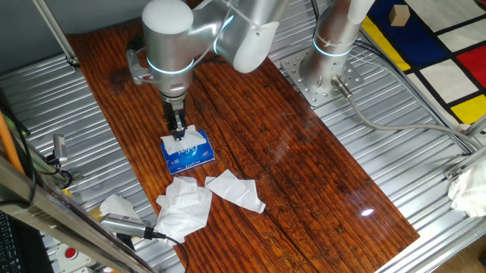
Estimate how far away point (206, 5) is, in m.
0.705
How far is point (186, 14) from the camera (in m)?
0.639
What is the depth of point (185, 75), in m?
0.774
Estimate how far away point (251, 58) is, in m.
0.706
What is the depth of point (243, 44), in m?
0.689
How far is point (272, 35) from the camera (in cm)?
70.9
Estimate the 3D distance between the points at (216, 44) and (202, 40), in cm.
3.2
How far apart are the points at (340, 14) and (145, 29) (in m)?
0.545
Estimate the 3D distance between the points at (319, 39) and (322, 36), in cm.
2.2
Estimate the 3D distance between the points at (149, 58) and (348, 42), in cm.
59.8
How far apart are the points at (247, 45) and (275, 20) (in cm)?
7.0
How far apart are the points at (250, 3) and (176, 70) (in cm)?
20.7
